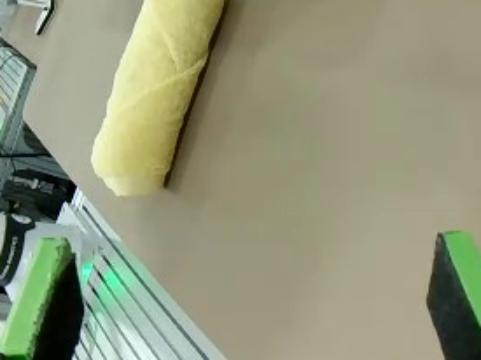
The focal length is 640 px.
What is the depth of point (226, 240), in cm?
49.9
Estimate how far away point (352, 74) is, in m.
0.45
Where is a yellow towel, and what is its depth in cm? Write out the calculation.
Position in the image: (168, 46)
Edges: (118, 71), (191, 96)
Size in the image = sqrt((191 - 118)**2 + (96 - 71)**2) = 77 px
Real size ~ 7.6 cm
Distance from the camera = focal length * real size / size in the image = 640 * 7.6 / 77 = 63.2 cm
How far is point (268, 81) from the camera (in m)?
0.53
